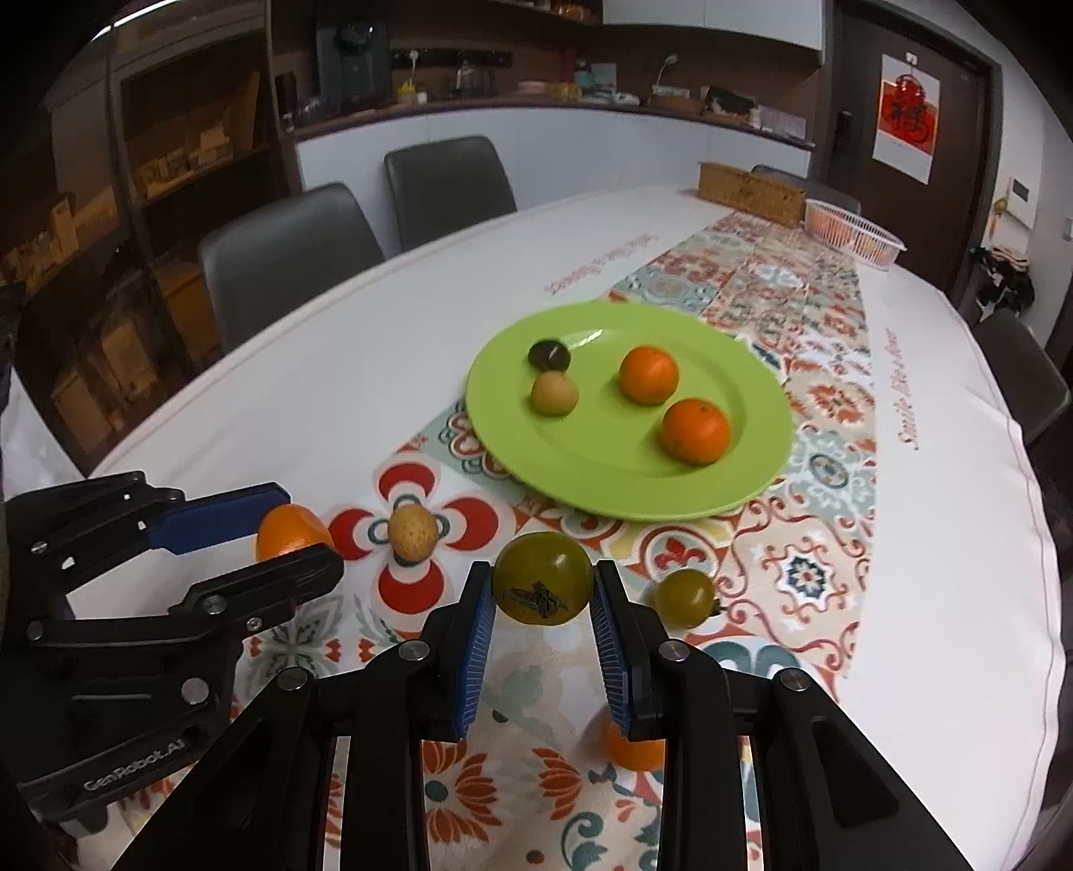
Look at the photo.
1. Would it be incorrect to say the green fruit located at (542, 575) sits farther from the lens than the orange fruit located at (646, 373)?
yes
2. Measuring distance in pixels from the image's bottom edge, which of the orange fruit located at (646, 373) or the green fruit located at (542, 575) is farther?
the orange fruit
